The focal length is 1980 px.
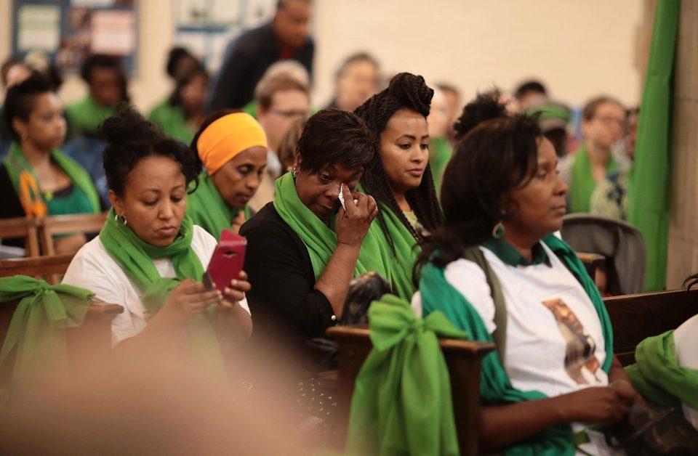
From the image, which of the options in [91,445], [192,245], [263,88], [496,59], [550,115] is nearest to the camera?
[91,445]

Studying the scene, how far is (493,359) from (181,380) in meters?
1.57

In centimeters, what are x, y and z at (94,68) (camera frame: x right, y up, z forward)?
(-196, 123, 1523)

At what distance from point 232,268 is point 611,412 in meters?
1.19

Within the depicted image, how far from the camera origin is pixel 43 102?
1098cm

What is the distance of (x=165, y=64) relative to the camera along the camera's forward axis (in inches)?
799

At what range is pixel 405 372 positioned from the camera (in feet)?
14.5

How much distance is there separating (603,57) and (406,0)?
214 cm

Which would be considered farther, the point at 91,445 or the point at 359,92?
the point at 359,92

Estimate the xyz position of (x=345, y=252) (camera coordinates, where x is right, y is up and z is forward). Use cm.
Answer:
(-1, -8, 615)

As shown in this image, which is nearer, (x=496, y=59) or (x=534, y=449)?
(x=534, y=449)

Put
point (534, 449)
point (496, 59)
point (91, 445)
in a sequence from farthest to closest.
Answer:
point (496, 59)
point (91, 445)
point (534, 449)

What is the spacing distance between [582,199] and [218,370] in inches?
306

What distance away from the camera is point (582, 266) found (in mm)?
5402

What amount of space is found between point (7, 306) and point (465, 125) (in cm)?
234

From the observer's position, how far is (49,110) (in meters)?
11.0

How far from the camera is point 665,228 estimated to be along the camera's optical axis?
9.43 meters

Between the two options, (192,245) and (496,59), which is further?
(496,59)

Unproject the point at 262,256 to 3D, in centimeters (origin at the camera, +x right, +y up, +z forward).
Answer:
(-27, -9, 607)

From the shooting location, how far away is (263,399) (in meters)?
6.05

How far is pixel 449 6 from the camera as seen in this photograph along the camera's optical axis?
20750 millimetres

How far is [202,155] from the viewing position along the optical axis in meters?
8.21

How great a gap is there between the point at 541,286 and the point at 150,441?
4.43 feet
